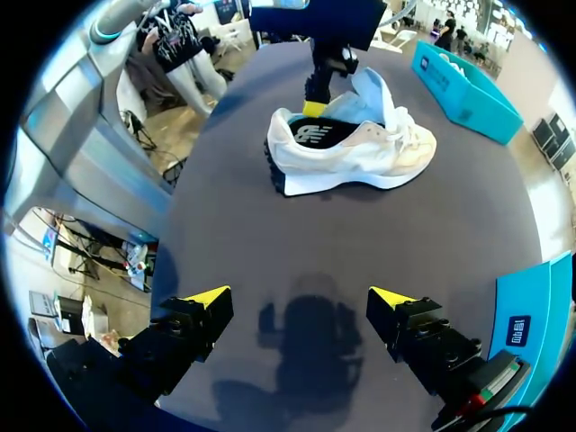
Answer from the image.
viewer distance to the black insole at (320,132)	24 cm
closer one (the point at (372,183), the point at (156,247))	The point at (372,183)
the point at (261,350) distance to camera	21 cm
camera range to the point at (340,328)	22 cm
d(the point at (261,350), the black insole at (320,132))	31 cm
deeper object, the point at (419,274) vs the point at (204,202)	The point at (204,202)
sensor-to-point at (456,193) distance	27 cm
